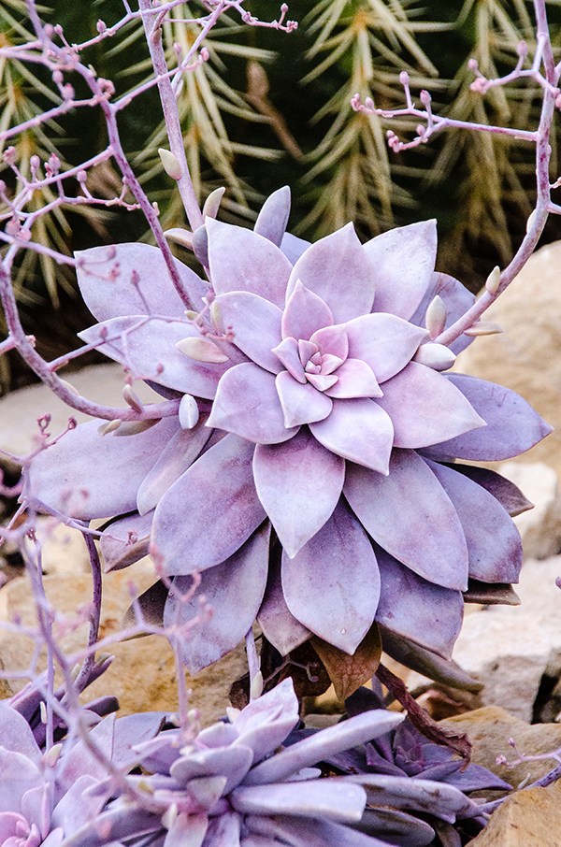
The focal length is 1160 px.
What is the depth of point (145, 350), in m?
0.353
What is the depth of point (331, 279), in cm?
36.6
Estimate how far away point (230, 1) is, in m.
0.363
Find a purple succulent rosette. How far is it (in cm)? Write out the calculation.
Pixel: (295, 439)
Edges: (79, 275), (512, 581)
Apparent size = √((512 − 79)² + (581 − 275)²) = 530 px
Actual size ≈ 16.0 cm
Distance = focal length × actual size ÷ apparent size = 1160 × 16.0 ÷ 530 = 35.0 cm
